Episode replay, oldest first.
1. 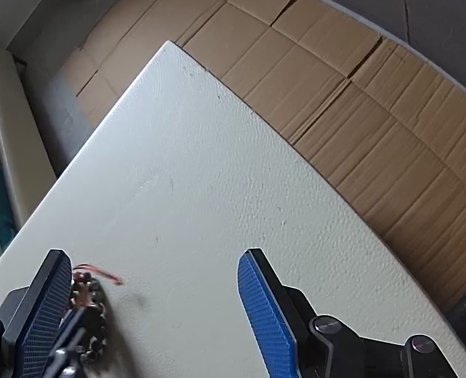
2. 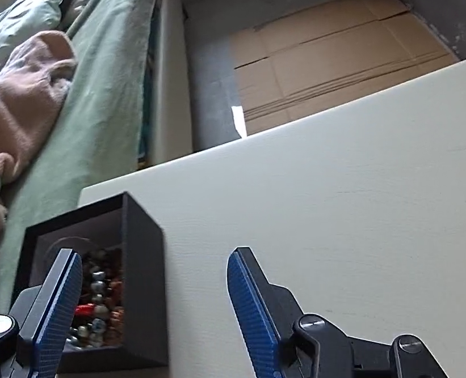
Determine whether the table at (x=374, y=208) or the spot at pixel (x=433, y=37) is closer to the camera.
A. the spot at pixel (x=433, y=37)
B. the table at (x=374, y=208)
B
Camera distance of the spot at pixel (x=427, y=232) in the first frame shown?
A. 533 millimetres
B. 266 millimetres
A
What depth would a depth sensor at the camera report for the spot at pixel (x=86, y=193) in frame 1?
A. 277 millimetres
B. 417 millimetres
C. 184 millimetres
A
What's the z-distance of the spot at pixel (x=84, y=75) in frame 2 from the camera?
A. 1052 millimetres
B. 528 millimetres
B
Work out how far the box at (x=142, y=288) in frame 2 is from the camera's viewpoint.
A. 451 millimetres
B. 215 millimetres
B
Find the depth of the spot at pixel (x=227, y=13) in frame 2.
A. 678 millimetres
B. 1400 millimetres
B
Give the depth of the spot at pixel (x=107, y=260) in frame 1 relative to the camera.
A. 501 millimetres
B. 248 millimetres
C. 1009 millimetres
B
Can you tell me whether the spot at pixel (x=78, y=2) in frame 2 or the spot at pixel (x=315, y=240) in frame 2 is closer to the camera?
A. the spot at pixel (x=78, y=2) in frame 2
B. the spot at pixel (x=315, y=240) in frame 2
B
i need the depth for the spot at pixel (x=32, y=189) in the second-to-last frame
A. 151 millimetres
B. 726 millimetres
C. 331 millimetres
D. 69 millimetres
B
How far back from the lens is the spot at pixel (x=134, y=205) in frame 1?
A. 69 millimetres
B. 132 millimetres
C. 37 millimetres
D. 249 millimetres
D
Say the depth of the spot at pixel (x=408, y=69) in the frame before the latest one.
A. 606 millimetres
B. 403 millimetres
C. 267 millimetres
A
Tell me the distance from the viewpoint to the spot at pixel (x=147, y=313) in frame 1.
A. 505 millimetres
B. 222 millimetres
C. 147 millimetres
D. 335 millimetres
B
